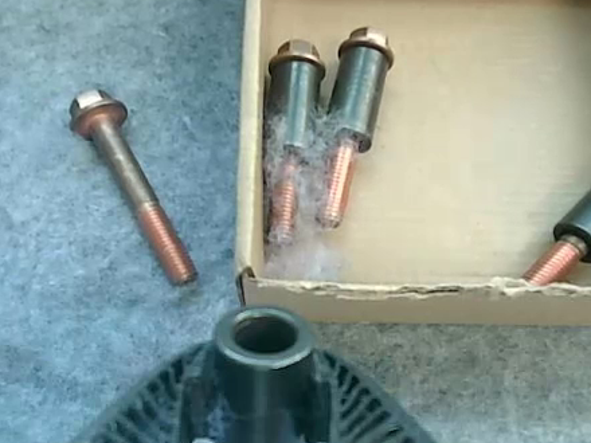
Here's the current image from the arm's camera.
Work out how far pixel (x=446, y=273) is from the camera's viewpoint.
20.7 centimetres
Of the two, pixel (x=143, y=85) and pixel (x=488, y=379), which is closest to the camera?
pixel (x=488, y=379)
How far from the camera would you say pixel (x=574, y=11) is?
25.4 centimetres
